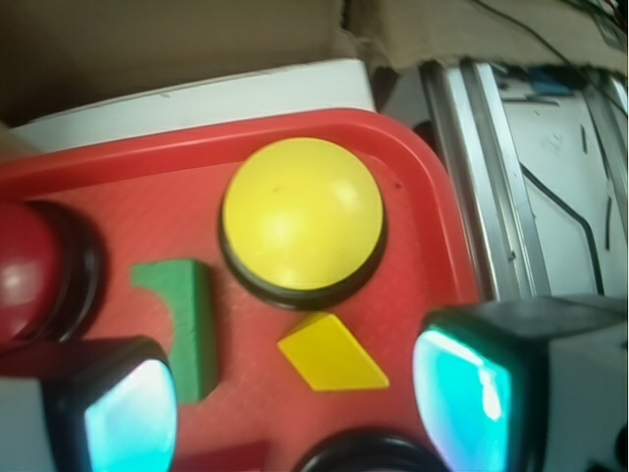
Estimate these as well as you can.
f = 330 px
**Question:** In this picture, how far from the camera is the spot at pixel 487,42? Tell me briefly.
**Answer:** It's about 17.3 centimeters away.

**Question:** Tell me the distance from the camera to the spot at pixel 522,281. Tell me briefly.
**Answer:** Around 15.8 centimeters.

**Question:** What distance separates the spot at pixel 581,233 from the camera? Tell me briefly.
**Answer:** It's roughly 19.1 centimeters from the lens.

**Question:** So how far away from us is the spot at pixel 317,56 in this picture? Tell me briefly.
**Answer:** Looks like 20.5 centimeters.

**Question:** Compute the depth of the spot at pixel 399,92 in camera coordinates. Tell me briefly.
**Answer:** I'd estimate 19.7 centimeters.

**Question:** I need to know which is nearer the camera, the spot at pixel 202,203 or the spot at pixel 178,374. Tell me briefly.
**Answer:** It looks like the spot at pixel 178,374 is nearer.

